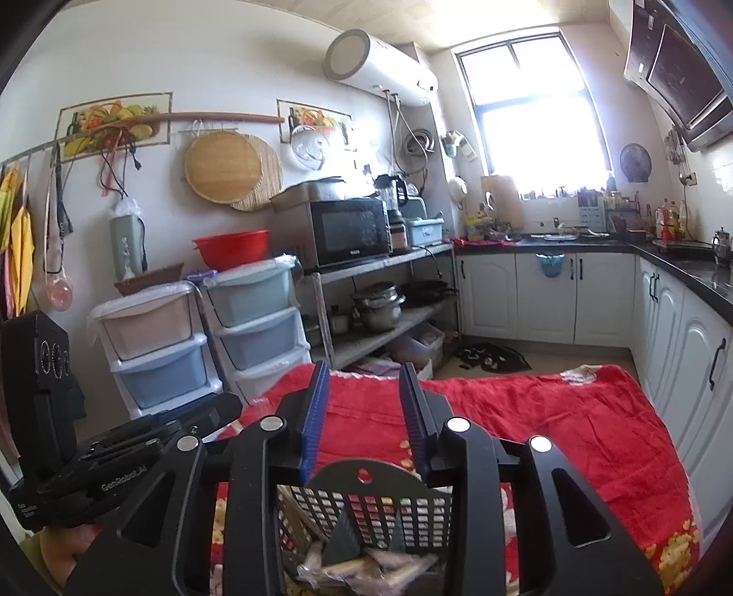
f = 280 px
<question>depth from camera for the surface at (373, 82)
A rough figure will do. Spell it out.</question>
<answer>One hundred forty centimetres</answer>
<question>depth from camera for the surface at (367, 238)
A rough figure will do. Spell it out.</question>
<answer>One hundred sixteen centimetres</answer>
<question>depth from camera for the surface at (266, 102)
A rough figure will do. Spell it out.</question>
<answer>One hundred thirteen centimetres</answer>
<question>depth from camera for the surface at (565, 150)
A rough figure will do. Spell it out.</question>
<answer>One hundred fifty-three centimetres</answer>
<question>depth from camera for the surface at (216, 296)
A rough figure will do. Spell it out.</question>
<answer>Seventy-seven centimetres</answer>
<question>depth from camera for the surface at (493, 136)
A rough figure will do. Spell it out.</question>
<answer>One hundred ninety-one centimetres</answer>
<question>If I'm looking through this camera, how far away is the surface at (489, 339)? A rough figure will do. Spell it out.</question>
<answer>One hundred eighty-four centimetres</answer>
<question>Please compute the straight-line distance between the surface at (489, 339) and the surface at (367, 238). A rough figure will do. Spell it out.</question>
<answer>One hundred twenty-three centimetres</answer>
